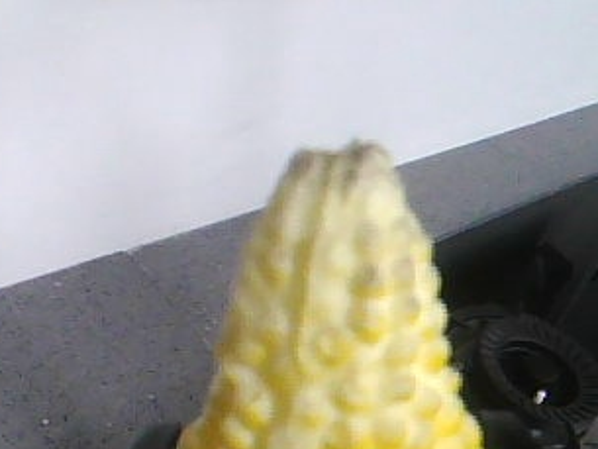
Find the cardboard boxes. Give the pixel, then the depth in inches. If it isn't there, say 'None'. None
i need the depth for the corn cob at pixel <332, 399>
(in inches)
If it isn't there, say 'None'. 3.8 in
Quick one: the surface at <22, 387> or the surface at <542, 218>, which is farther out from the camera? the surface at <542, 218>
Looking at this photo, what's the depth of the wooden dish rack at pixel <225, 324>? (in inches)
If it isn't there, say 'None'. None
